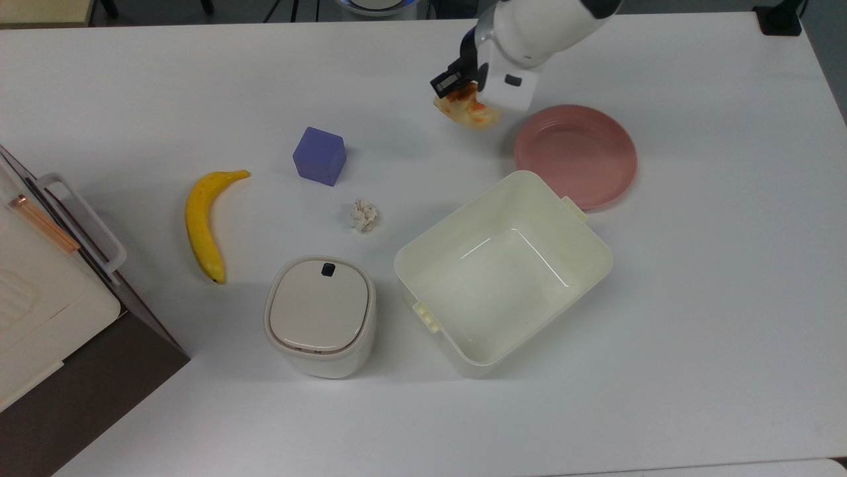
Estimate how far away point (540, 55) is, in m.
0.651
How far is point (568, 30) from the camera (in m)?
0.584
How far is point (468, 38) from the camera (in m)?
0.729
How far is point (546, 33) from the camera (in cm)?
59.7
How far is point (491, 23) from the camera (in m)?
0.657
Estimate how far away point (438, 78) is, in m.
0.781
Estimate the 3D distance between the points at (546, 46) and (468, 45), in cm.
13.5
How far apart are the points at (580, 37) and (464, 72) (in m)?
0.191
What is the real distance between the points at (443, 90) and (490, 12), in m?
0.140
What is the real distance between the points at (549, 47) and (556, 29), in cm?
3.3
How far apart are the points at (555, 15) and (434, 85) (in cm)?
23.7
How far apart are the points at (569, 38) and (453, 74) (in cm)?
20.7
